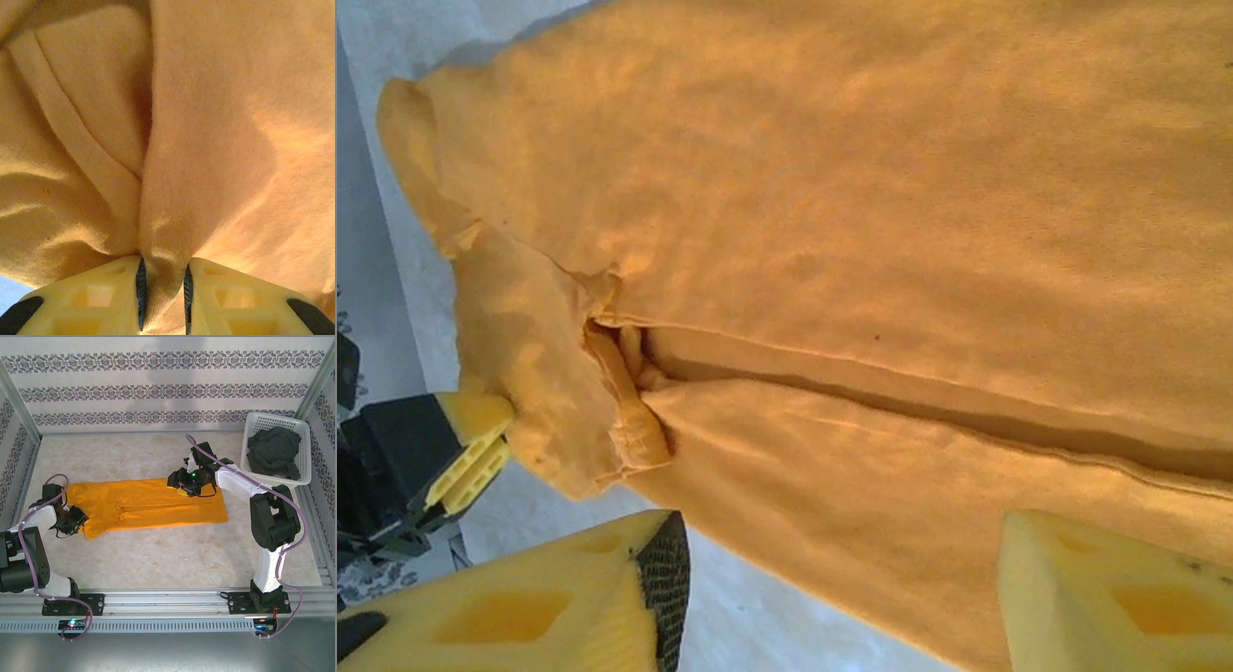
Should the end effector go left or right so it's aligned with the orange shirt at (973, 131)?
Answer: right
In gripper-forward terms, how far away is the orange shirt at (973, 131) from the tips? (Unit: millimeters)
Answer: 98
